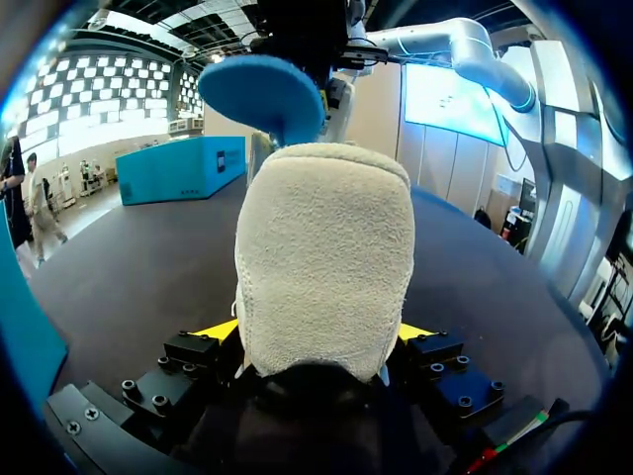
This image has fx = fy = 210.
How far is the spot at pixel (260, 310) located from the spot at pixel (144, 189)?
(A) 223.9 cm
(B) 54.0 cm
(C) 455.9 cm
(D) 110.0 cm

B

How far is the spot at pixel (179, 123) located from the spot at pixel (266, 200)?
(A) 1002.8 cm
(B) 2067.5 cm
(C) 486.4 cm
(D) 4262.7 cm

C

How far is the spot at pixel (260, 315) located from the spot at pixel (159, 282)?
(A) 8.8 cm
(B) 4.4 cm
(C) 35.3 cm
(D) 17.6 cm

D

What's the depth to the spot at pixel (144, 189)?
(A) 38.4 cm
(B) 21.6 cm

A

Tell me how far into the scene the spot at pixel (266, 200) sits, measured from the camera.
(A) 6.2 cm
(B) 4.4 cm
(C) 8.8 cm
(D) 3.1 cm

A

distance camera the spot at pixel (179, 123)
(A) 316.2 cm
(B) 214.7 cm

A

